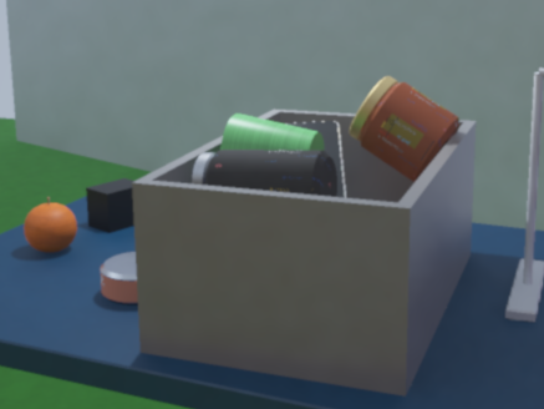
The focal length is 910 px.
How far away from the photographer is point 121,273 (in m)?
0.996

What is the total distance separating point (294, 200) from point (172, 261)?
0.139 metres

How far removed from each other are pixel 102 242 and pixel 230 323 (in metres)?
0.408

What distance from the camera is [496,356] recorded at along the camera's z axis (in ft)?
2.875

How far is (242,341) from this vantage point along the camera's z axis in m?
0.847

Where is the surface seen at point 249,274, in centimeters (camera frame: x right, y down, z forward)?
(-2.0, 6.3, 82.6)

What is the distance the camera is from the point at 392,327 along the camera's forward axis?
0.790 m

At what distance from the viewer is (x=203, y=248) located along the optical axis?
32.88 inches

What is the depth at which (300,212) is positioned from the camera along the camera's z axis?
79.1 centimetres

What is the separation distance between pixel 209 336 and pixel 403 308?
190 mm

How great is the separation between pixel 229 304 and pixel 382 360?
147 millimetres

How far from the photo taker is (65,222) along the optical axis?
1.146 m

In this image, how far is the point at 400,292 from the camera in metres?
0.779

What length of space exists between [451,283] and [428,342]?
5.04 inches

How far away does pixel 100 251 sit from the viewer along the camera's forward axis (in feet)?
3.845

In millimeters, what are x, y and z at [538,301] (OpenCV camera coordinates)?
(283, 102, 976)

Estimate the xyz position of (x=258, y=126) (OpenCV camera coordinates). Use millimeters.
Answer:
(-15, -82, 961)

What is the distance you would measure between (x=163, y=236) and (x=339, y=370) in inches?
7.90
